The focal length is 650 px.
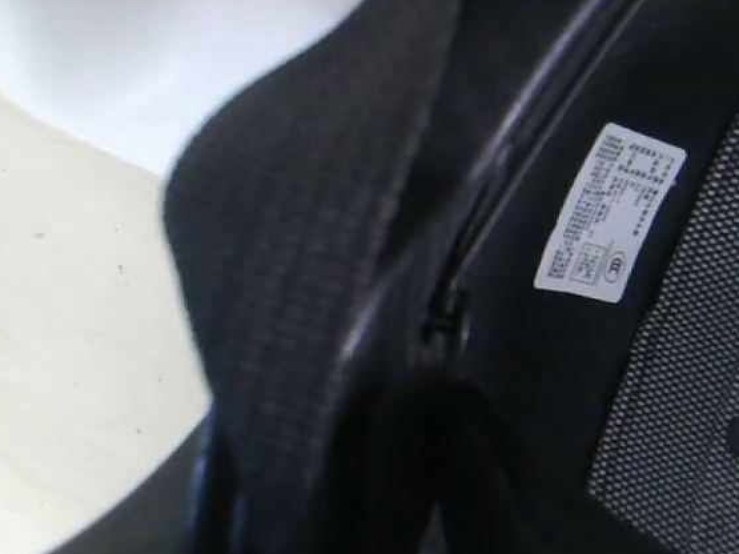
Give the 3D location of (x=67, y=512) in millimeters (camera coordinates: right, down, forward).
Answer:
(-100, 78, 218)

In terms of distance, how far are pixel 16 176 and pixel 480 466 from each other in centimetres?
18.6

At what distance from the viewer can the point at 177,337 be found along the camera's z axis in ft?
0.692

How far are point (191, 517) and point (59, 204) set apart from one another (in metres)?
0.164

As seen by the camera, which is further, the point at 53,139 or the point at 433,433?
the point at 53,139

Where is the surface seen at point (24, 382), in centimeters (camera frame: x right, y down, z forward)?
(-11.4, 3.5, 21.6)

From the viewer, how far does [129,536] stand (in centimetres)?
7.3

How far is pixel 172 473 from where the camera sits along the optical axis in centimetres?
8.7

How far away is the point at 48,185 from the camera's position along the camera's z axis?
0.210m

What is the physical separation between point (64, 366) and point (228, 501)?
0.524 feet

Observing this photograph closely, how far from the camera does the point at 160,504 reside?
0.260ft

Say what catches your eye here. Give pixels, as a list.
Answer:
- black helmet (298, 301)

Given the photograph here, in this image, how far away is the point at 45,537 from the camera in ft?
0.721

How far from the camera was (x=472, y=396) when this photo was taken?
0.368ft

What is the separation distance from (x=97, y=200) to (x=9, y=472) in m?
0.096

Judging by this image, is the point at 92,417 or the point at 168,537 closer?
the point at 168,537

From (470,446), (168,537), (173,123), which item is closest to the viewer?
(168,537)

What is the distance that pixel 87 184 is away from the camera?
0.209 metres
